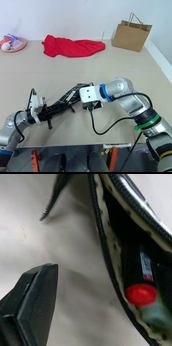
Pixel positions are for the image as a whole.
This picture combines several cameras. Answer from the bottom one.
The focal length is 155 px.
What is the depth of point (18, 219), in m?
0.126
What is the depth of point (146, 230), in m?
0.079
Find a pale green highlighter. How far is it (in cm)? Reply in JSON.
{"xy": [155, 315], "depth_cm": 8.7}
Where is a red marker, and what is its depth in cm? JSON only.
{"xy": [139, 288], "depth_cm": 8.4}
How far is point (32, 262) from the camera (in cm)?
12.4
